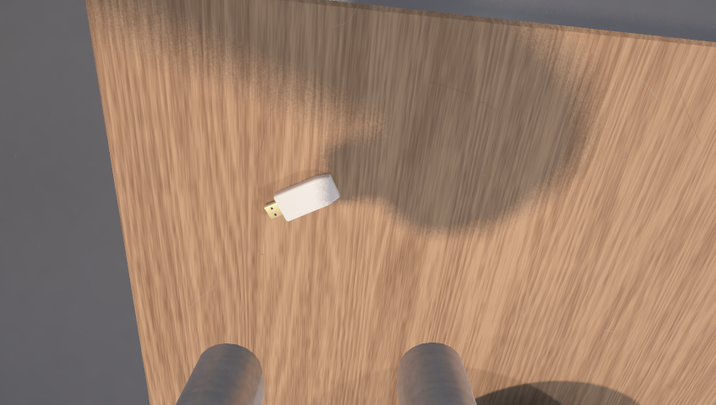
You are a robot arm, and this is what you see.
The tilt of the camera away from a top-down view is 25 deg.
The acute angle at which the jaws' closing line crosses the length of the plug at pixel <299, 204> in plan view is 23 deg.
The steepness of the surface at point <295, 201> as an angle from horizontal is 0 deg.
